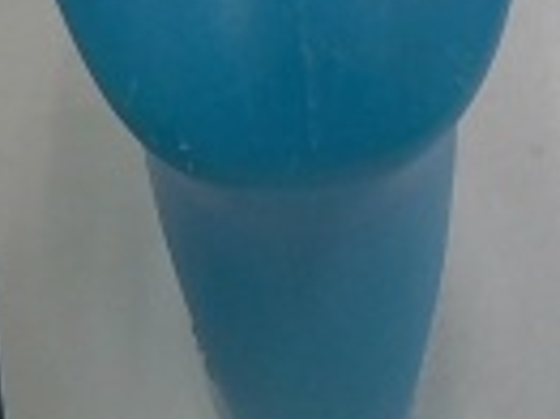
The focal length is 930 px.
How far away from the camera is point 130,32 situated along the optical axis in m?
0.091

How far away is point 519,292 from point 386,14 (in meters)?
0.162

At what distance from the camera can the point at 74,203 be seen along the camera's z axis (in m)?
0.260

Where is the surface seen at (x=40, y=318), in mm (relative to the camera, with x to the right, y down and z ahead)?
(-63, 29, 242)

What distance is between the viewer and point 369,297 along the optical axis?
0.454ft

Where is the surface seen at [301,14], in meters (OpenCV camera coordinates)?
(0.002, -0.018, 0.088)

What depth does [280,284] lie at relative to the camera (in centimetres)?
13.1

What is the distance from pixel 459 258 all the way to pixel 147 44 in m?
0.167

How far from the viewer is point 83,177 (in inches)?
10.37

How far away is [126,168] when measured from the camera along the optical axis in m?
0.264

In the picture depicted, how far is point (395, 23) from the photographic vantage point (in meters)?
0.091

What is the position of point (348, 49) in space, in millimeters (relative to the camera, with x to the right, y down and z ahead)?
(7, -15, 90)

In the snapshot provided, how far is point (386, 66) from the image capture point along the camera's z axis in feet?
0.302

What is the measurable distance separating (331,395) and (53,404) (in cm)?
9.9

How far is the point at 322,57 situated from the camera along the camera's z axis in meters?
0.090
